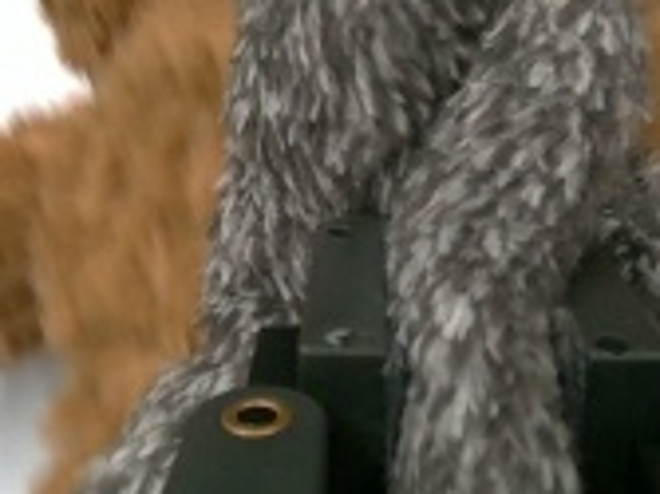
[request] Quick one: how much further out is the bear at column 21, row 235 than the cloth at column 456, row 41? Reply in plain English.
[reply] 91 mm farther.
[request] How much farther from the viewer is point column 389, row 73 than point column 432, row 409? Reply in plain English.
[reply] 25 mm behind.
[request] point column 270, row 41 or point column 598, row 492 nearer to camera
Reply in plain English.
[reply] It looks like point column 598, row 492 is nearer.
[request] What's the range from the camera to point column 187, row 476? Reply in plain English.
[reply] Its depth is about 64 mm.
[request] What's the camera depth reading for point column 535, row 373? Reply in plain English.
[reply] Roughly 75 mm.
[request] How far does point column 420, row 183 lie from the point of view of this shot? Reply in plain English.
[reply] Roughly 90 mm from the viewpoint.
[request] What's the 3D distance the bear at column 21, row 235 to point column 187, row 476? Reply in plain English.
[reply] The distance is about 138 mm.
